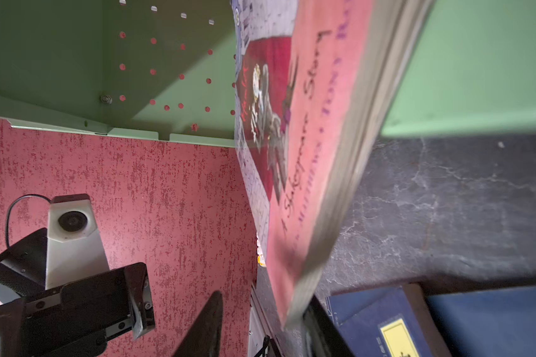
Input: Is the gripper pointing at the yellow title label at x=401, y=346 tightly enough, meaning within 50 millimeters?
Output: no
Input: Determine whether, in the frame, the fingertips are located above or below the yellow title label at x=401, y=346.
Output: above
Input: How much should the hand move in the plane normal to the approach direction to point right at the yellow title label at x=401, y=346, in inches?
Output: right: 3.9 inches, down: 2.8 inches
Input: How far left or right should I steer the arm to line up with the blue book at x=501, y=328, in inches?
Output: right: 4.9 inches
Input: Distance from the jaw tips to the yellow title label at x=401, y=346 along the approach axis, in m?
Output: approx. 0.022 meters
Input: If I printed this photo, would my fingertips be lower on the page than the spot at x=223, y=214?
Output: yes
